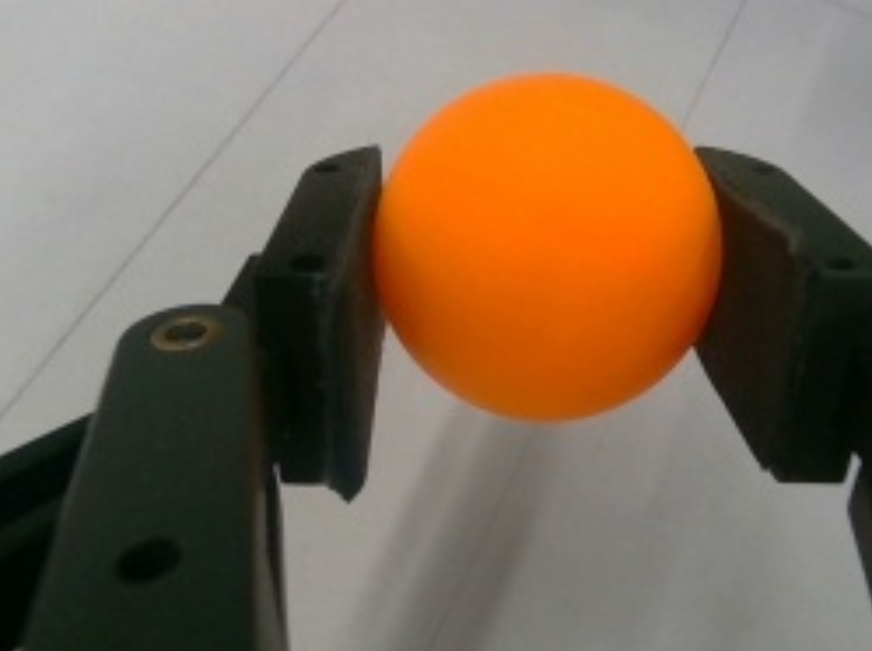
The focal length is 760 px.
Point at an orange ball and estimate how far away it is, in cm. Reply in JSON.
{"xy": [544, 229], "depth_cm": 6.7}
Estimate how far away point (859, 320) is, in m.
0.071
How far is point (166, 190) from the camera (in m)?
0.168
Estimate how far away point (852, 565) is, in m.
0.140
